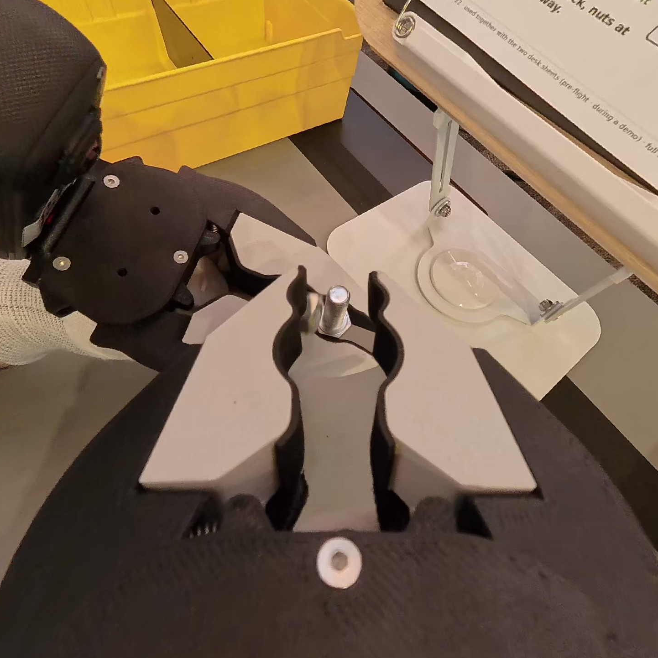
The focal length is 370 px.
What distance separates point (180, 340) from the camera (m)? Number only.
0.16
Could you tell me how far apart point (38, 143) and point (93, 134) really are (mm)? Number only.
28
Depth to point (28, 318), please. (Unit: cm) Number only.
18
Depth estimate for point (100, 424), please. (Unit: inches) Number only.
10
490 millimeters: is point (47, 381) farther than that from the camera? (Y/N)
N
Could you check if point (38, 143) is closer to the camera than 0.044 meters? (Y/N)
N
